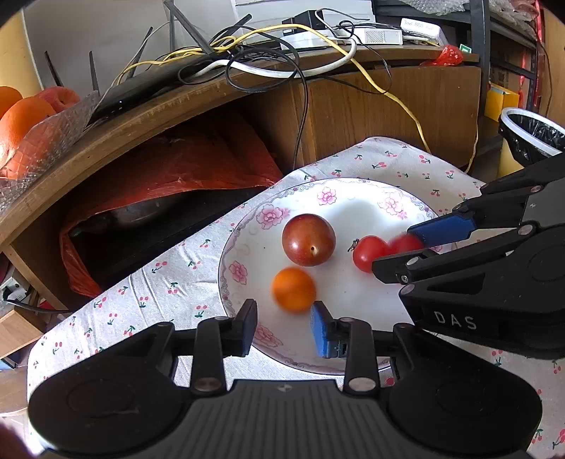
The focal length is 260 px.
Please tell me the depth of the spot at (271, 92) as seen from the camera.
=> 0.339 metres.
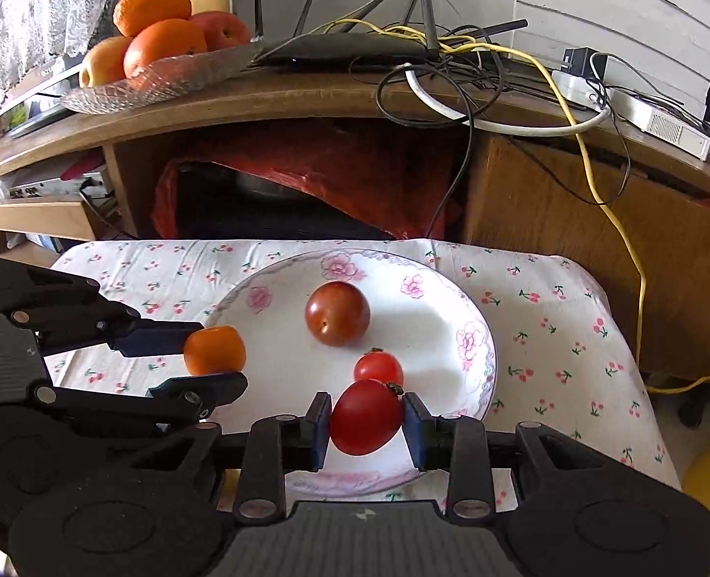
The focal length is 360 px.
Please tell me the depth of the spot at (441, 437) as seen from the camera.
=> 0.092 metres.
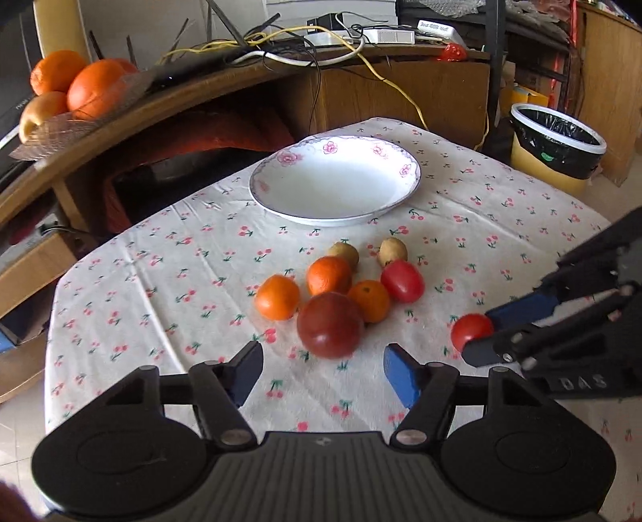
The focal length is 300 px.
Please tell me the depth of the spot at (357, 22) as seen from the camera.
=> 0.490 metres.
